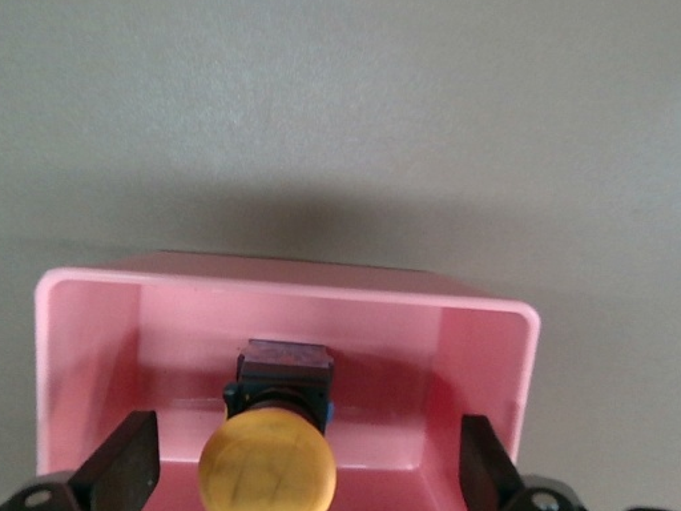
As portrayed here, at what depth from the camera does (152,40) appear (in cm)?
19.5

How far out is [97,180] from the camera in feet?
0.664

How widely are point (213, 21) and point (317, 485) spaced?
167 millimetres

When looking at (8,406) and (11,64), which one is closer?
(11,64)

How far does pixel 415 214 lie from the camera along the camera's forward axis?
217mm

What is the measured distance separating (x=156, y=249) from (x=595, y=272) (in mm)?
191

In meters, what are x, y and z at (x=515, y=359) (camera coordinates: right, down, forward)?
(0.055, 0.033, 0.163)

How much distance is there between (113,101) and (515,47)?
0.533 feet

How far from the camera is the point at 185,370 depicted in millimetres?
219

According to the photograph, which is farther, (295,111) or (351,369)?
(351,369)

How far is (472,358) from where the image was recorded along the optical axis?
0.632 ft

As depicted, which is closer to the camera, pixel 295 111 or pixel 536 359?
pixel 295 111

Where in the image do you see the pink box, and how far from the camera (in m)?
(93, 320), 0.168 m

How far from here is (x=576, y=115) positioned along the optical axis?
216 millimetres

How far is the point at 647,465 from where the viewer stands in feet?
0.821

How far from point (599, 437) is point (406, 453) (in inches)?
3.70

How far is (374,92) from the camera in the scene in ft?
0.676

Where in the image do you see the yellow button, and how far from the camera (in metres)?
(268,475), 0.143 metres

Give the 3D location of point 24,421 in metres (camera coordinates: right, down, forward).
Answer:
(-0.132, 0.069, 0.217)
